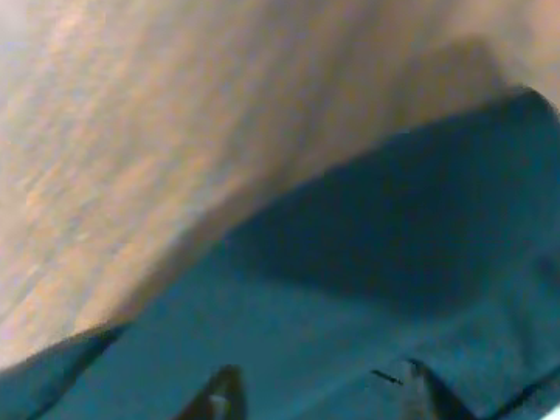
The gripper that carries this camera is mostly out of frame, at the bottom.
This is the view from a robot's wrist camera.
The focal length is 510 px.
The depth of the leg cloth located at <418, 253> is 14.9 cm.
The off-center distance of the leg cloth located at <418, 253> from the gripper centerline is 2.9 cm to the right.
